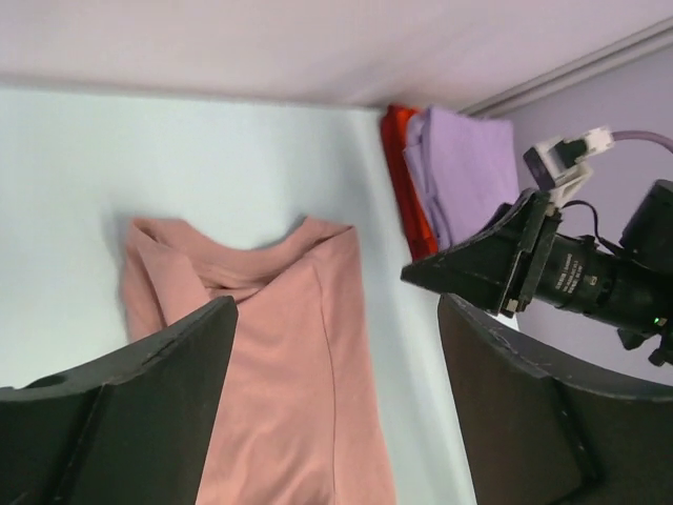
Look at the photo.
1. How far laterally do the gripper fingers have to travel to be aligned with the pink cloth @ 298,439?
Left: 29 mm.
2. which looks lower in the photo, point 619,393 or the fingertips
Point 619,393.
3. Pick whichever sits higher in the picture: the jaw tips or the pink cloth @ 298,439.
The jaw tips.
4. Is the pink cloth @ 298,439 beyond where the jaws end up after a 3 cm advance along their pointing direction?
Nope.
